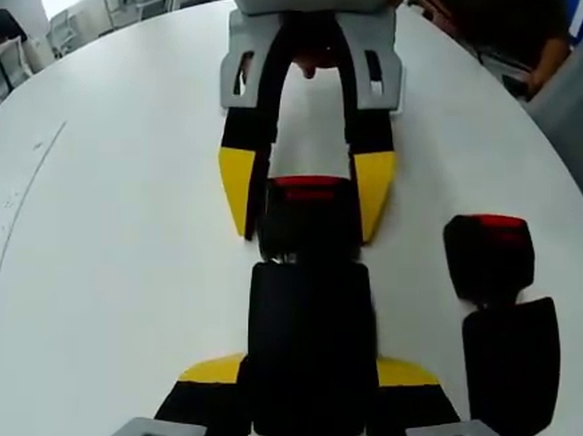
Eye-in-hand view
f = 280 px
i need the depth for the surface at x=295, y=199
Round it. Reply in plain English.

From the lens, the surface at x=295, y=199 is about 14 cm away.

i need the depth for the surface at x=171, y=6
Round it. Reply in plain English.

From the lens, the surface at x=171, y=6 is about 137 cm away.

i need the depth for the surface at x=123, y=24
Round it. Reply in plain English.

From the lens, the surface at x=123, y=24 is about 264 cm away.

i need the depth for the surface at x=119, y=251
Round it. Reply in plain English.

From the lens, the surface at x=119, y=251 is about 16 cm away.

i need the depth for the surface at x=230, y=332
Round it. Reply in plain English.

From the lens, the surface at x=230, y=332 is about 13 cm away.

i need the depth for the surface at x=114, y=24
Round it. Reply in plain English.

From the lens, the surface at x=114, y=24 is about 259 cm away.

